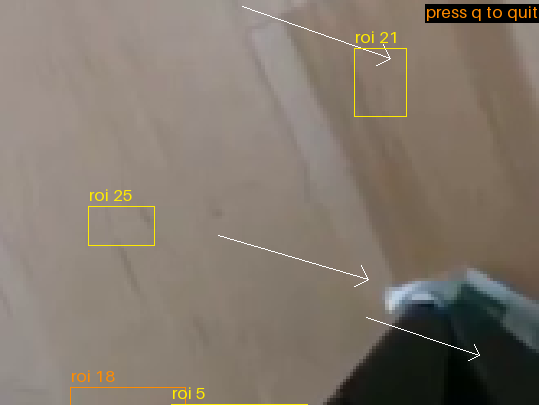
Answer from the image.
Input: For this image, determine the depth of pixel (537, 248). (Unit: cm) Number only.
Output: 8.0
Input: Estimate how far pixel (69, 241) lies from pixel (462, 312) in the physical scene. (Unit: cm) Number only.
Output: 4.3
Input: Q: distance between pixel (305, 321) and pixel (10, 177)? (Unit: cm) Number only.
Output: 3.5
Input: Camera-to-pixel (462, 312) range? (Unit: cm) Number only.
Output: 8.2
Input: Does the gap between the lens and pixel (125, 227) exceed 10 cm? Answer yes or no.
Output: no
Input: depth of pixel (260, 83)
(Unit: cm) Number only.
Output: 8.3
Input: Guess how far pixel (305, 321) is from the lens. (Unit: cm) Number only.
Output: 8.4
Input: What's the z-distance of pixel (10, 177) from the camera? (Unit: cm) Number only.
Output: 8.7
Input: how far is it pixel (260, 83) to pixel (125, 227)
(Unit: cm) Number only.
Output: 2.1
